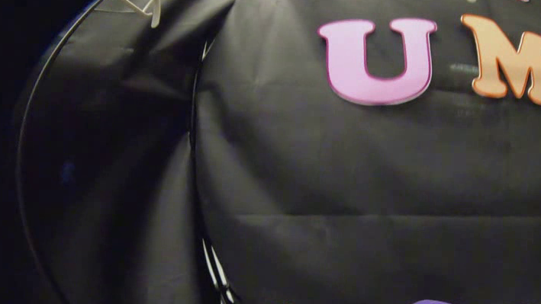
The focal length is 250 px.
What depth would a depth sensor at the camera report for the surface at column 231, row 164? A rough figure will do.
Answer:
23 inches
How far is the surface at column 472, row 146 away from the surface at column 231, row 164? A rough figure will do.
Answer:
22 inches
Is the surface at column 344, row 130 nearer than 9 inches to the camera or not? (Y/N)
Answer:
N
